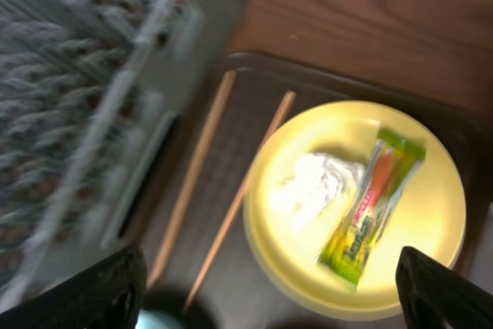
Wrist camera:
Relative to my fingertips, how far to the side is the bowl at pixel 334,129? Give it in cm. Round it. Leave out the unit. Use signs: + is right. 6
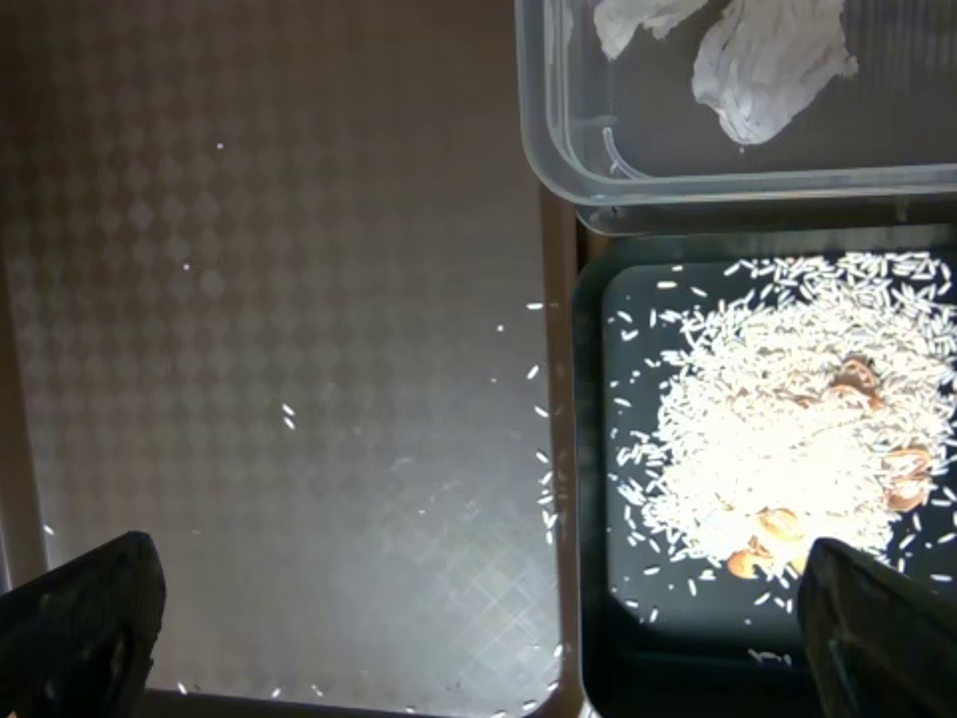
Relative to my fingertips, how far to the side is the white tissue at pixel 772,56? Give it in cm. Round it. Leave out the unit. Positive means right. 10
